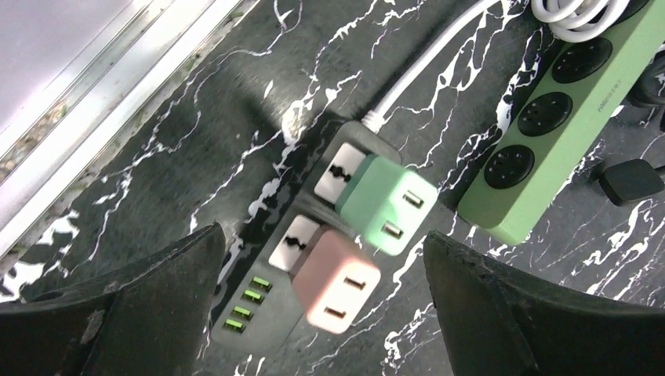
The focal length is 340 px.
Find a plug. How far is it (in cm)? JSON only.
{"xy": [387, 200], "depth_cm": 15.9}
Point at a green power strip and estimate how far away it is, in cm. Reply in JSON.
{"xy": [590, 78], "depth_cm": 22.5}
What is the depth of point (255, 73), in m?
0.196
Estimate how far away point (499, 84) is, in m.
0.250
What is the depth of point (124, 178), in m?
0.190
